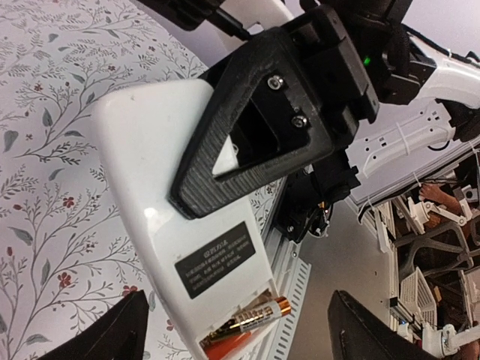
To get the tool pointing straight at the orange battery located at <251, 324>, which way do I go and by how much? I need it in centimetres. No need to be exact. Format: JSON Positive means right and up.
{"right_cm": 1, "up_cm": -2}
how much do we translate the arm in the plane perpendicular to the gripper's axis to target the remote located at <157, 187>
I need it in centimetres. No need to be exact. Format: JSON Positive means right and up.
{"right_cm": -3, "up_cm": 5}
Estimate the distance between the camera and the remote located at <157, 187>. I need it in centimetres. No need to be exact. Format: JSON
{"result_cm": 8}
